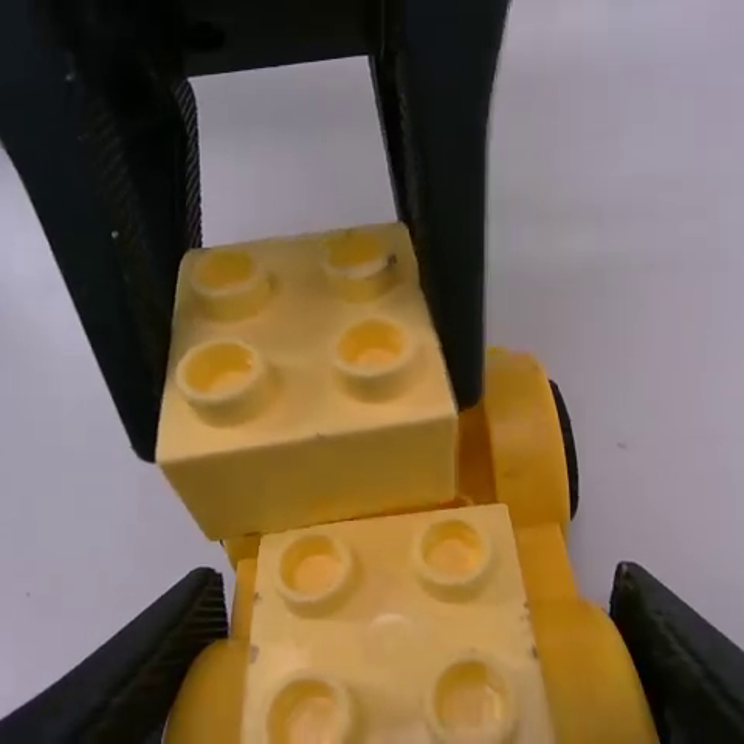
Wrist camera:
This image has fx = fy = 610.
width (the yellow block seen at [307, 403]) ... 0.03 meters
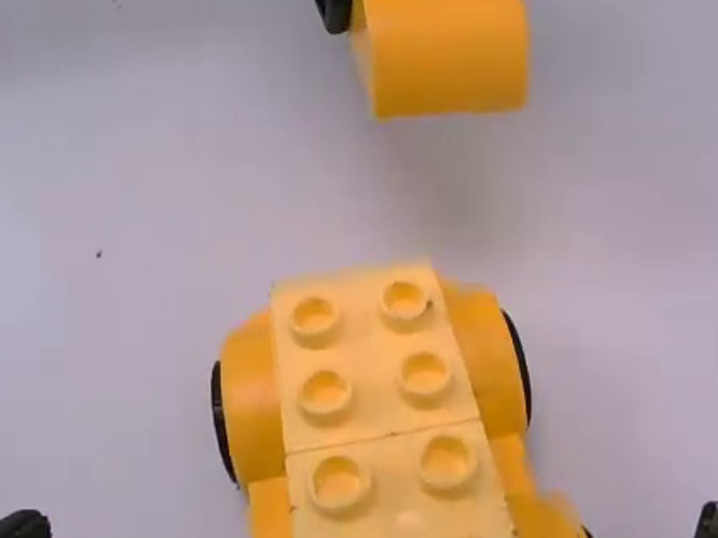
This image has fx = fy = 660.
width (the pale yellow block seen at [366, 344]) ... 0.03 meters
